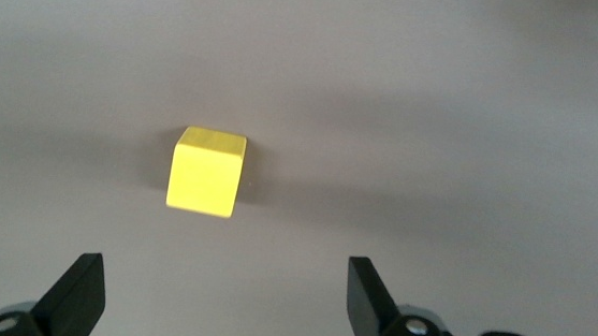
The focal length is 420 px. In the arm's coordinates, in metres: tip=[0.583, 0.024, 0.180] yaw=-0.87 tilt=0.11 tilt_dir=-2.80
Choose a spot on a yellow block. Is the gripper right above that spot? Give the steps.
Yellow block: at (207, 156)
Going straight down, the gripper lands at: (249, 143)
Gap right in the picture ≈ -0.029 m
Gap up in the picture ≈ 0.002 m
Picture right, in the arm's axes = (cos(yaw), sin(yaw)) = (cos(-0.87), sin(-0.87)) = (0.645, -0.764)
Picture up, in the arm's axes = (-sin(yaw), cos(yaw)) = (0.764, 0.645)
Move = gap right × picture right + gap up × picture up = -0.029 × (0.645, -0.764) + 0.002 × (0.764, 0.645) = (-0.017, 0.023) m
Goal = tip + move = (0.583, 0.024) + (-0.017, 0.023) = (0.566, 0.047) m
Length of the move = √((-0.017)² + 0.023²) = 0.029 m
Lined up (within 0.02 m)? 0.029 ≥ 0.02, so no
